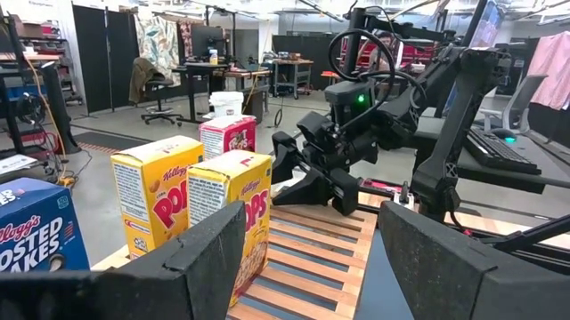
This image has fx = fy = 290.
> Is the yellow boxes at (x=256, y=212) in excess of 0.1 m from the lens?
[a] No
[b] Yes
b
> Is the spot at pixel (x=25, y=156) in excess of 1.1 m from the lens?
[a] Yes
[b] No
a
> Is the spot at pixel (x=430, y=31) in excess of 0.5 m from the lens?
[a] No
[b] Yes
b
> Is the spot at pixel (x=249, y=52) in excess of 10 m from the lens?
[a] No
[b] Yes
a
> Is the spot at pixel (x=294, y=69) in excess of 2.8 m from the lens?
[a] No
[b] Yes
b
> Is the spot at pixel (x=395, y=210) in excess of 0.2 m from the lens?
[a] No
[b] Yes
a
